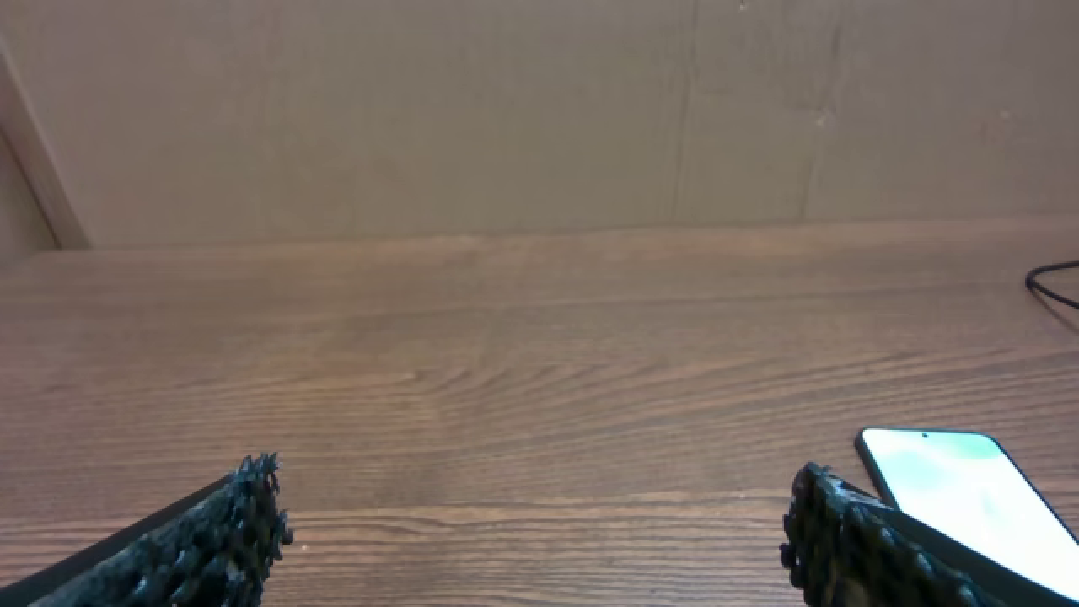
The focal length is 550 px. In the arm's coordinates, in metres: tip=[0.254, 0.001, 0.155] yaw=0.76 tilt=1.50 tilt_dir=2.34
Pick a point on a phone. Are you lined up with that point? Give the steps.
Phone: pixel (970, 496)
Spot straight below the gripper: below the picture
Offset right in the picture ≈ 0.221 m
Offset up in the picture ≈ 0.129 m
Picture right, in the arm's axes = (cos(yaw), sin(yaw)) = (cos(0.76), sin(0.76)) = (0.725, 0.689)
Picture up, in the arm's axes = (-sin(yaw), cos(yaw)) = (-0.689, 0.725)
Move = offset right × picture right + offset up × picture up = 0.221 × (0.725, 0.689) + 0.129 × (-0.689, 0.725) = (0.071, 0.246) m
Target = tip + move = (0.254, 0.001) + (0.071, 0.246) = (0.325, 0.247) m
Length of the move = √(0.071² + 0.246²) = 0.256 m
Lined up (within 0.02 m)? 0.256 ≥ 0.02, so no
